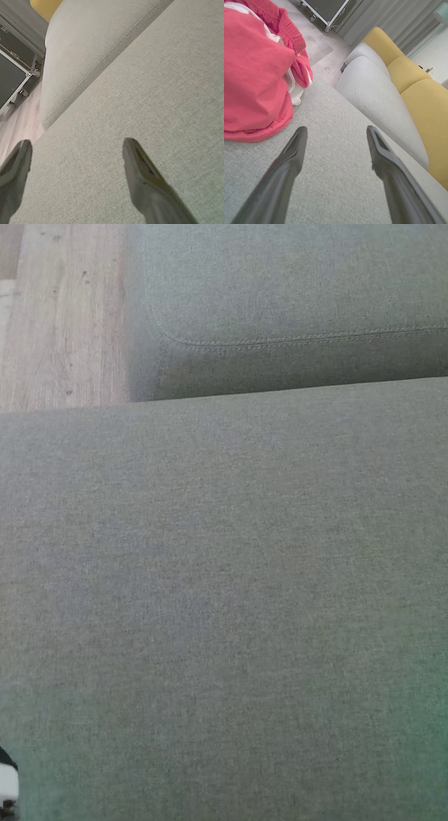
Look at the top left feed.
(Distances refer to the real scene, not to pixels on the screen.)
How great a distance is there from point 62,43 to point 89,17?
0.538ft

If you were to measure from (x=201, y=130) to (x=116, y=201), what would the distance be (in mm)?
93

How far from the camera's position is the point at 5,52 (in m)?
2.457

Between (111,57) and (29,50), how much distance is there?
300.1cm

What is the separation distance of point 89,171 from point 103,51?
0.423 m

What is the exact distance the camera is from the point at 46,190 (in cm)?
28.5

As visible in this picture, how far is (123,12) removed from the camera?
0.635m

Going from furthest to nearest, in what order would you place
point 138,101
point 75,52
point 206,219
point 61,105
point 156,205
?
point 75,52, point 61,105, point 138,101, point 206,219, point 156,205

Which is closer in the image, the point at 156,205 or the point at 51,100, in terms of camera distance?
the point at 156,205

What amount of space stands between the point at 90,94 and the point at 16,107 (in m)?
2.713

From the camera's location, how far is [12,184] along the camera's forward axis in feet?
0.247

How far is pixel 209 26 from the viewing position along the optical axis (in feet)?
0.891

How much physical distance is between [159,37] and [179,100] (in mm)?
151

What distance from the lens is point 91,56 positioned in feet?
2.052

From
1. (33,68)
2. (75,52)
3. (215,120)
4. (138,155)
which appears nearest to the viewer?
(138,155)

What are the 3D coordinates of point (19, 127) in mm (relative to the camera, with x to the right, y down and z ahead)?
(-949, 158, 2181)

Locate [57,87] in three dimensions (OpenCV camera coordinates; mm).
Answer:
(-165, -76, 674)

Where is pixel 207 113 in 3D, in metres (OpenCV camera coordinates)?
(0.077, 0.001, 0.198)

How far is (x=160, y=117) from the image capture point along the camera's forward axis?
0.750 feet

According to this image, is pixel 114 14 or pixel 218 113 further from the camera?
pixel 114 14

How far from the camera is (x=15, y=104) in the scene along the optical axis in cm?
296.7

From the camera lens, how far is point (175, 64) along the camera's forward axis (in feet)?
0.879

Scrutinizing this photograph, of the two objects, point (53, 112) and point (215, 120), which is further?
point (53, 112)
